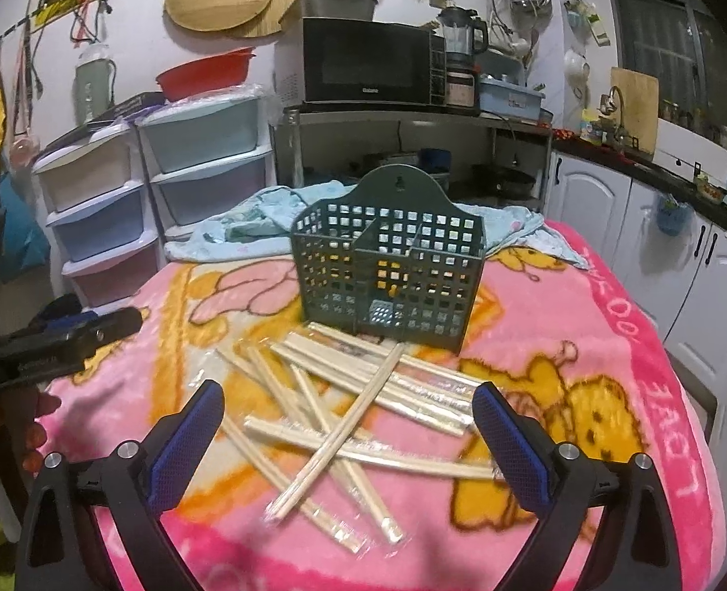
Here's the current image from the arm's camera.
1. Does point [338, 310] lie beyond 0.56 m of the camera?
nope
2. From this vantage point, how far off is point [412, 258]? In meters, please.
around 0.257 m
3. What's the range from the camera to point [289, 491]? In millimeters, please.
around 163 mm
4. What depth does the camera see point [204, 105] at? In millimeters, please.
around 561 mm
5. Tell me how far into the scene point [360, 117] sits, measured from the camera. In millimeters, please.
around 736 mm
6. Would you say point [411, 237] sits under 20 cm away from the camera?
nope
